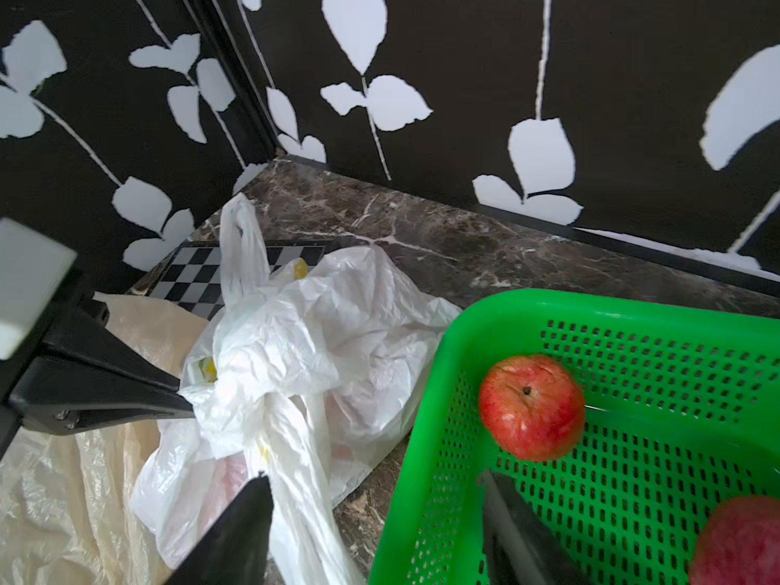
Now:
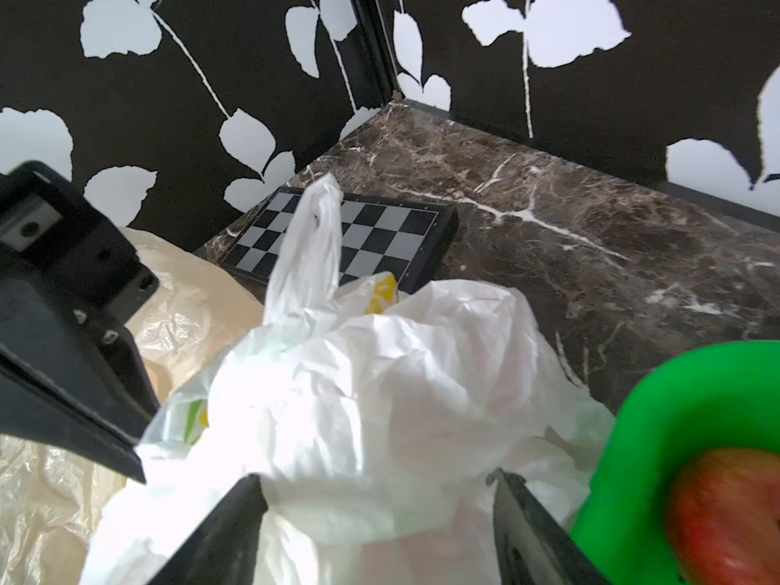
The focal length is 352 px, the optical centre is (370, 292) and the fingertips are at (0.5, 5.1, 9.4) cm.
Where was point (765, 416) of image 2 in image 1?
[516, 335]
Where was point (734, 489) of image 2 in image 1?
[502, 378]
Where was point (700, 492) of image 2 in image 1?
[487, 385]
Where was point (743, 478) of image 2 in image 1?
[506, 371]
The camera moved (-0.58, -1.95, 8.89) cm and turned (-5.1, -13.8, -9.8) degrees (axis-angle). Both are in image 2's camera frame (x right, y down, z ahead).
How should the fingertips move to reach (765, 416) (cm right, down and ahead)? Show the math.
Same point in image 1: (516, 335)
Lens distortion: small
Corrected for the turn = (516, 335) rotated by (5.1, 13.8, 9.8) degrees = (617, 342)
Parallax in x = 617 − 765 = -148 px
Pixels from centre = 617 − 370 = 247 px
Depth = (focal length × move right − pixels from centre × move ahead) / parallax = (352 × (-0.58) − 247 × 8.89) / (-148) = (-204.16 − 2195.83) / (-148) = -2399.99 / (-148) = 16.2 cm
Right of the camera ≈ 18.3 cm
Down from the camera ≈ 5.3 cm
From the fingertips = (right, down, depth) − fingertips = (18.3, 5.3, 16.2) − (0.5, 5.1, 9.4) = (17.8, 0.2, 6.8) cm
Between the fingers? no
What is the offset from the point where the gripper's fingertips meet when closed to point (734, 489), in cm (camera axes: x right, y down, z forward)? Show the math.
Same point in image 1: (502, 378)
Lens distortion: small
Corrected for the turn = (502, 378) rotated by (5.1, 13.8, 9.8) degrees = (589, 385)
Parallax in x = 589 − 734 = -145 px
Pixels from centre = 589 − 370 = 219 px
Depth = (focal length × move right − pixels from centre × move ahead) / parallax = (352 × (-0.58) − 219 × 8.89) / (-145) = (-204.16 − 1946.91) / (-145) = -2151.07 / (-145) = 14.8 cm
Right of the camera ≈ 15.4 cm
Down from the camera ≈ 7.7 cm
From the fingertips = (right, down, depth) − fingertips = (15.4, 7.7, 14.8) − (0.5, 5.1, 9.4) = (14.9, 2.6, 5.4) cm
Between the fingers? no
